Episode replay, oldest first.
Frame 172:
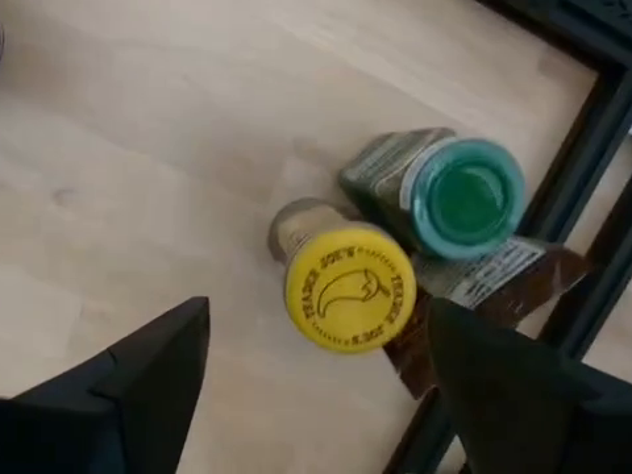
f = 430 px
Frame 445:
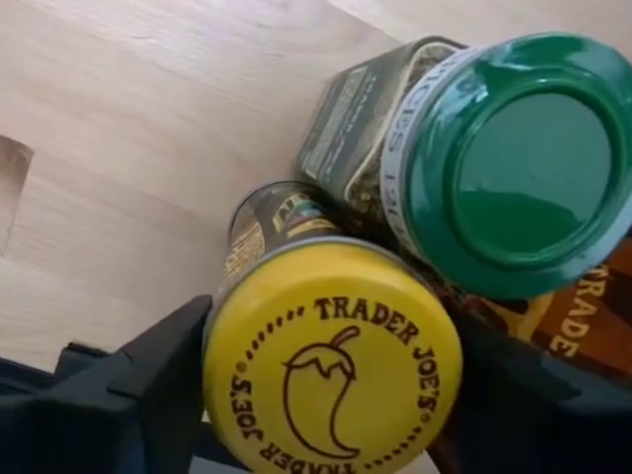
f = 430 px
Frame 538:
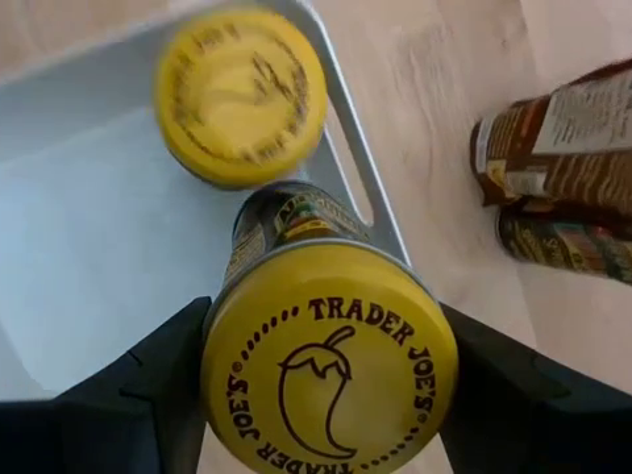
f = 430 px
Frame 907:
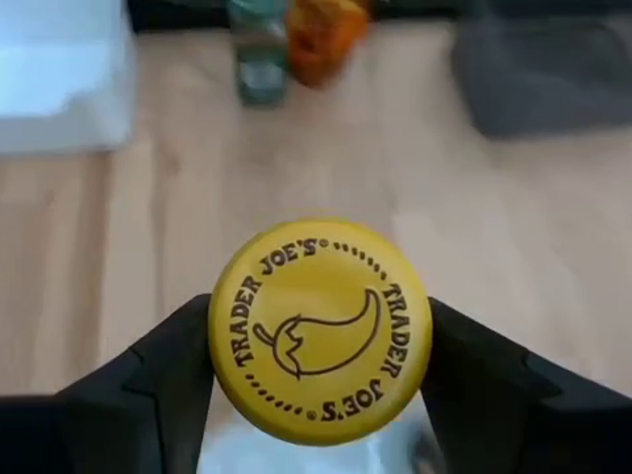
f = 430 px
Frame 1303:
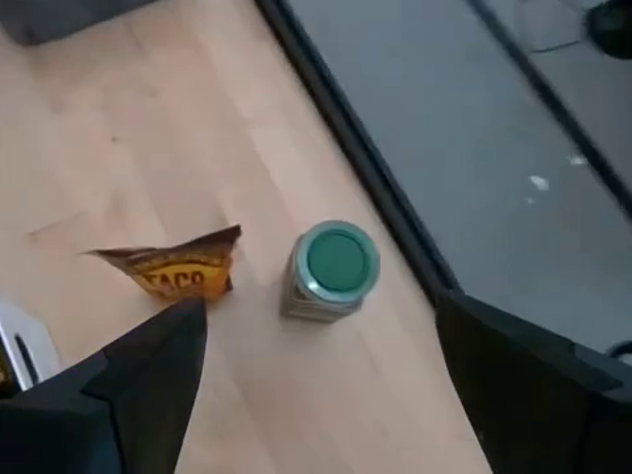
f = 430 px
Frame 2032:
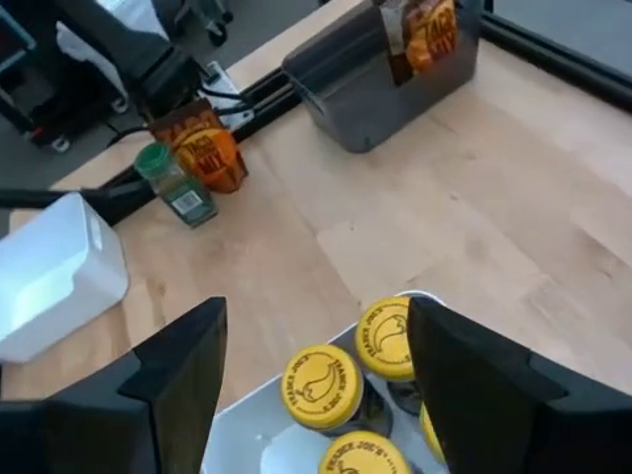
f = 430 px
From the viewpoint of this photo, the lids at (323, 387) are 24.9 centimetres away.
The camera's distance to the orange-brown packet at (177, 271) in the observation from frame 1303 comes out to 22.3 centimetres.
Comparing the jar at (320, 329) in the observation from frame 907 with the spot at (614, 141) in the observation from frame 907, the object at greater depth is the spot at (614, 141) in the observation from frame 907.
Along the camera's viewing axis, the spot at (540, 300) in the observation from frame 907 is 34.1 centimetres out.
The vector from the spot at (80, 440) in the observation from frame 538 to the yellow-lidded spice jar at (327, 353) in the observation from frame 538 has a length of 4.2 centimetres.
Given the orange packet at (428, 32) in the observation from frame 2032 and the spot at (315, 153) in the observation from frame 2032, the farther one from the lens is the spot at (315, 153) in the observation from frame 2032.
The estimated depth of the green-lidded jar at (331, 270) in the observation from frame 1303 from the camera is 22.1 centimetres.
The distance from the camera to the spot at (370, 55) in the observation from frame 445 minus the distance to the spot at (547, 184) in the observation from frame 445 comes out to 9.1 centimetres.
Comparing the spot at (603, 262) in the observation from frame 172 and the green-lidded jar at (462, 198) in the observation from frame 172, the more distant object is the spot at (603, 262) in the observation from frame 172.
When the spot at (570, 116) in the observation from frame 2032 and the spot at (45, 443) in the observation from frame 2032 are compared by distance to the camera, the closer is the spot at (45, 443) in the observation from frame 2032.
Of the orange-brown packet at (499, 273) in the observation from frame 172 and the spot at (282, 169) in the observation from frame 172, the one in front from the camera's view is the orange-brown packet at (499, 273) in the observation from frame 172.
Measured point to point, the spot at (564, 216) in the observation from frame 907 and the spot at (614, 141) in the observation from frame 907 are 9.6 centimetres apart.
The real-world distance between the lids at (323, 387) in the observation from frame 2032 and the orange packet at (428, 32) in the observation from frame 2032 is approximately 36.7 centimetres.
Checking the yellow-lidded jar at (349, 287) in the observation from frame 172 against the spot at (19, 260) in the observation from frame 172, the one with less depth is the yellow-lidded jar at (349, 287) in the observation from frame 172.
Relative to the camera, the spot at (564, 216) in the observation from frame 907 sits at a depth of 36.9 centimetres.
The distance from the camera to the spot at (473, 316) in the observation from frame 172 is 9.4 centimetres.
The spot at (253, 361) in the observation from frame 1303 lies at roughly 30.1 centimetres from the camera.
